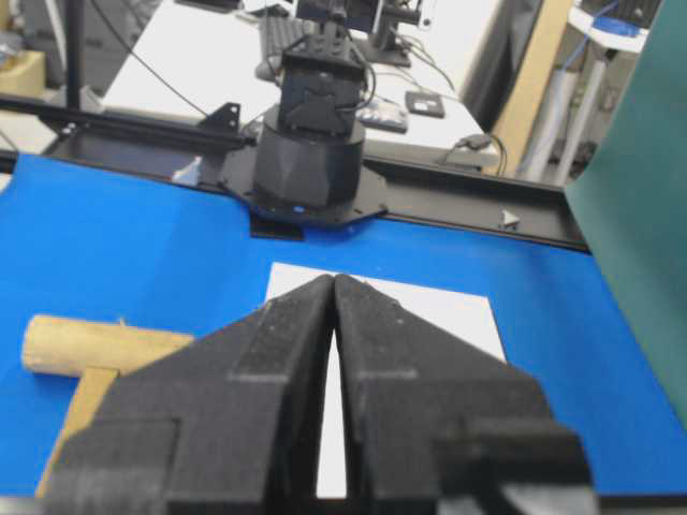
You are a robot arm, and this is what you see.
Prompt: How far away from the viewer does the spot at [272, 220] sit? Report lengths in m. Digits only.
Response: 0.739

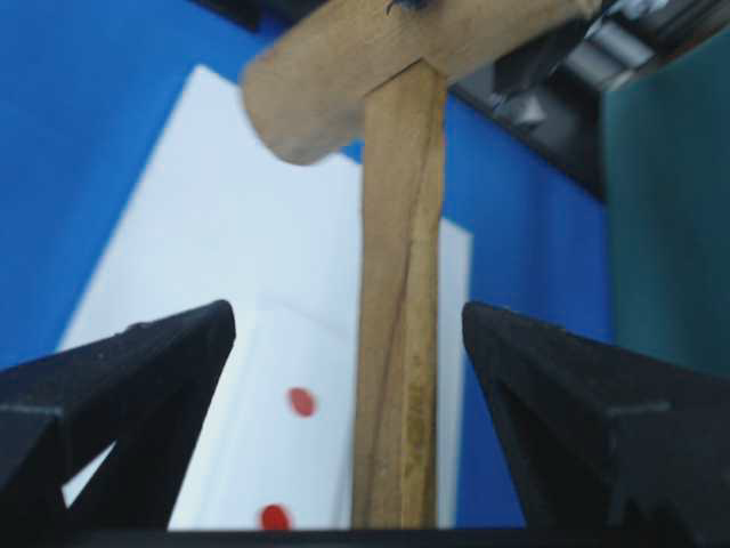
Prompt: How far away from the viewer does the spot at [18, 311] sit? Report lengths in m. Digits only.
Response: 0.322

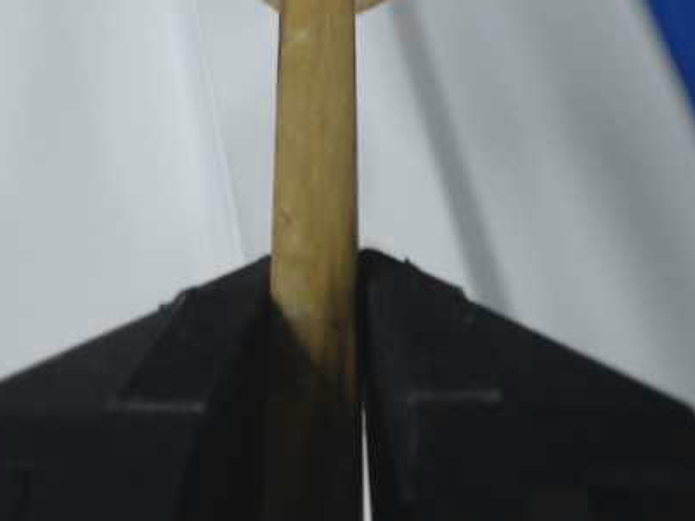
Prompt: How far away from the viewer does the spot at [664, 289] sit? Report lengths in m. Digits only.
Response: 0.310

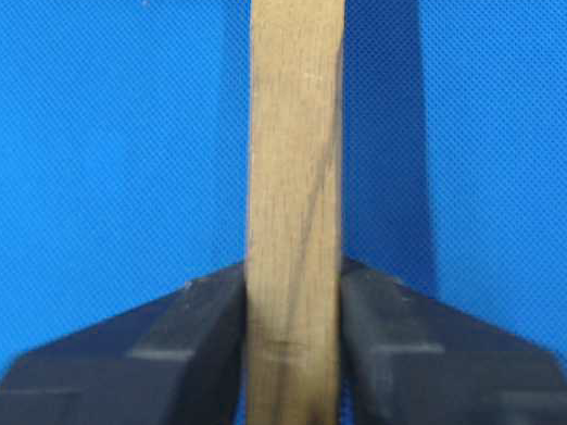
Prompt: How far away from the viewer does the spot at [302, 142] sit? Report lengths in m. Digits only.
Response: 0.131

